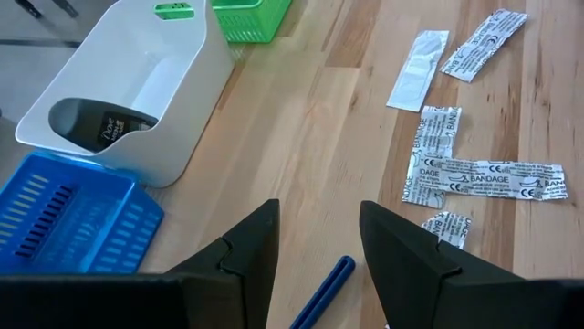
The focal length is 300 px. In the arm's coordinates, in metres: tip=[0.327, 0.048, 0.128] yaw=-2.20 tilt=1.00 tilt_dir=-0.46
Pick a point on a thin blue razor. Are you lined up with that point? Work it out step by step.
Thin blue razor: pixel (324, 291)
Where the gripper would land if it went straight down: (351, 294)
Error right in the image: about -0.018 m
Error up in the image: about 0.002 m
Image right, in the arm's axes = (cos(yaw), sin(yaw)) = (cos(-2.20), sin(-2.20)) = (-0.589, -0.808)
Image up, in the arm's axes = (-sin(yaw), cos(yaw)) = (0.808, -0.589)
Move = error right * image right + error up * image up = -0.018 * (-0.589, -0.808) + 0.002 * (0.808, -0.589) = (0.012, 0.013) m
Target = tip + move = (0.327, 0.048) + (0.012, 0.013) = (0.339, 0.061) m
Distance to move = sqrt(0.012^2 + 0.013^2) = 0.018 m
Lined up (within 0.02 m)? 0.018 < 0.02, so yes
